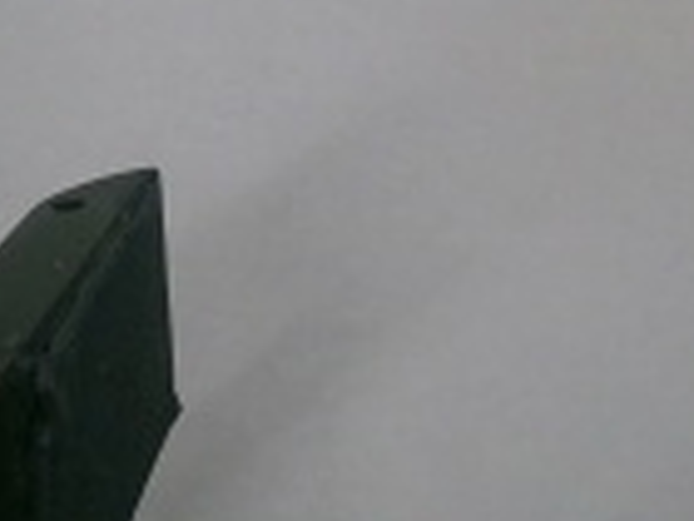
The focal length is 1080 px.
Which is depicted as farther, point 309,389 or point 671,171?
point 671,171

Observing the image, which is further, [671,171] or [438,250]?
[671,171]

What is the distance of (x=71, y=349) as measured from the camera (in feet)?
0.251

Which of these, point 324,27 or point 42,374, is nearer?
point 42,374

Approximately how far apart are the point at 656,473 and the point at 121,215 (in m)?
0.110

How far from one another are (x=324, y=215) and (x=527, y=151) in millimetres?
41

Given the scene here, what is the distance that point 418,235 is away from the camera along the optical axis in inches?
6.81

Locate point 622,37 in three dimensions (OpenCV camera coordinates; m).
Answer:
(0.054, -0.043, 0.206)

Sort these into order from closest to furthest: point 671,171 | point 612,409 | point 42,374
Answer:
point 42,374 < point 612,409 < point 671,171

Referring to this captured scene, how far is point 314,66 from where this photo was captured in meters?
0.180

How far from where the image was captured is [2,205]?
0.153 meters

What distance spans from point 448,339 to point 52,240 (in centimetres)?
9.0

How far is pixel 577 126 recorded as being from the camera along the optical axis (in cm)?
19.3

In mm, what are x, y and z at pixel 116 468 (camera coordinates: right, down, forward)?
(-18, 16, 87)

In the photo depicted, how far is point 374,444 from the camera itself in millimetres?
156

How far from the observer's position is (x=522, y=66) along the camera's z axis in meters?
0.195

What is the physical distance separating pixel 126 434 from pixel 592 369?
102mm

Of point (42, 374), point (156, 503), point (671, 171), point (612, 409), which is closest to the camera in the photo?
point (42, 374)

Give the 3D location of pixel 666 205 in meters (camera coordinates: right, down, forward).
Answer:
(0.058, -0.010, 0.193)

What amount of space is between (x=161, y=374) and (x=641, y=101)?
130 millimetres

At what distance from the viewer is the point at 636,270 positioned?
7.26 inches

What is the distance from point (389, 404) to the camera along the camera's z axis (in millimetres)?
160

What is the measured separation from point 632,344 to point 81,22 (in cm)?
10.3
